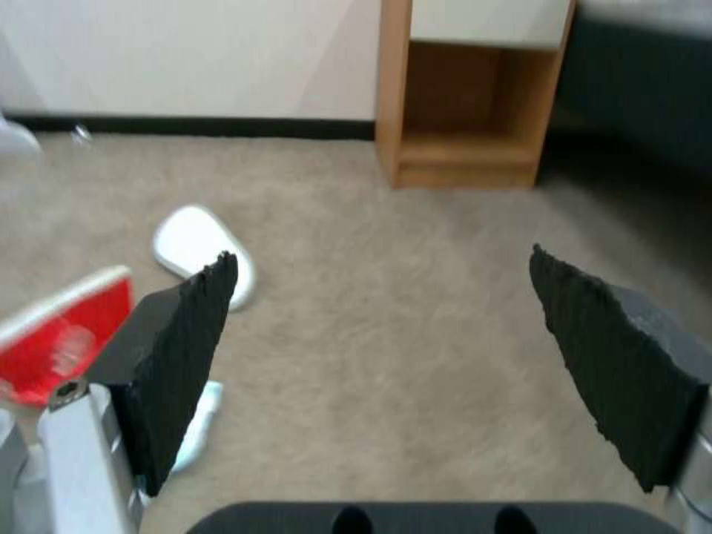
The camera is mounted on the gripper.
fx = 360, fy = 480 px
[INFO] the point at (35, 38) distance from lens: 1008 millimeters.
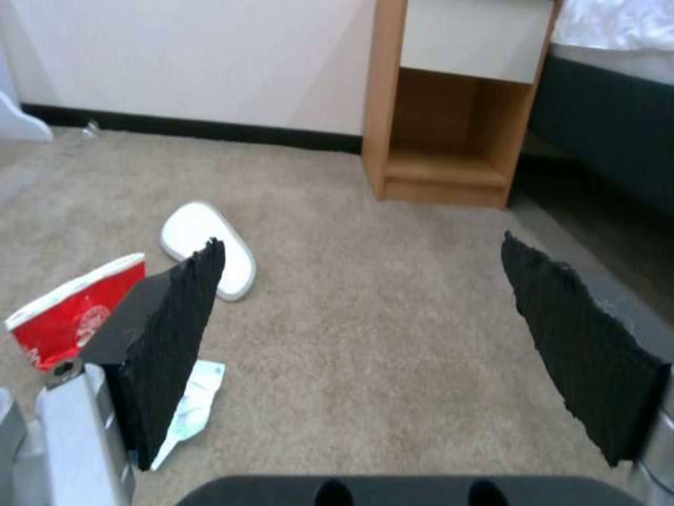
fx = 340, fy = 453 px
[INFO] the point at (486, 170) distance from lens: 1042 millimeters.
